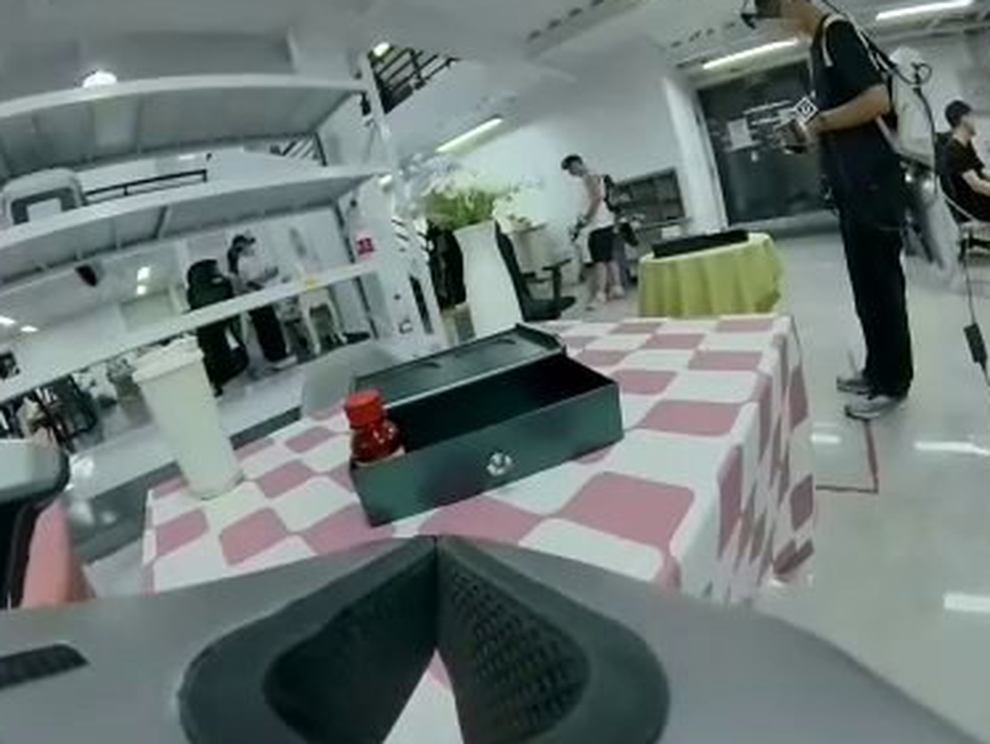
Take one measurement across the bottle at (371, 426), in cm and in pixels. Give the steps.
Real span ≈ 6.2 cm
Edge pixels: (364, 389), (378, 460)
Span in pixels = √((378 − 364)² + (460 − 389)²) = 72 px
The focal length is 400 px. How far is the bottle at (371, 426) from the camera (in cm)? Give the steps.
Distance = focal length × real span / span in pixels = 400 × 6.2 / 72 = 34.4 cm
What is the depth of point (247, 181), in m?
1.37
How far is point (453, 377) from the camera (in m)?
0.44
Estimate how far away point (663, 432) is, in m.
0.34
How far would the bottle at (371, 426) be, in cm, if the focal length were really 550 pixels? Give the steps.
Distance = focal length × real span / span in pixels = 550 × 6.2 / 72 = 47.4 cm
